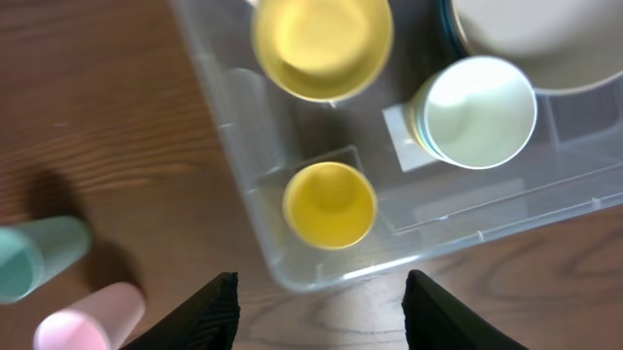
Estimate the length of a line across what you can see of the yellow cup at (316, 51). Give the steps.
Real size ≈ 11.8 cm
Opposite edges: (255, 51), (389, 51)
Size in the image = 389 − 255 = 134 px
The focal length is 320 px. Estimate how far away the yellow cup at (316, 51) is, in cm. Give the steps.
Depth = focal length × real size / size in the image = 320 × 11.8 / 134 = 28.2 cm
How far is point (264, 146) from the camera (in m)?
0.36
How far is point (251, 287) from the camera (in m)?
0.39
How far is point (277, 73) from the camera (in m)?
0.29
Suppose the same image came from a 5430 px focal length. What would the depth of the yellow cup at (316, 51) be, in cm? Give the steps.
Depth = focal length × real size / size in the image = 5430 × 11.8 / 134 = 478.2 cm
